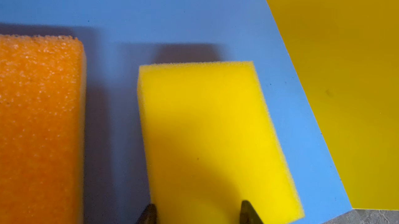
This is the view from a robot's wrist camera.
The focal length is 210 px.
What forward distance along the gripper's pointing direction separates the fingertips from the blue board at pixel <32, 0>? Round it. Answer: 8 centimetres
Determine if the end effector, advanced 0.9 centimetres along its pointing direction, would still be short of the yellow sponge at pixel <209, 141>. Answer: yes
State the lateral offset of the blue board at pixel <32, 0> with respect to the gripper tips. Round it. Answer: left by 10 centimetres
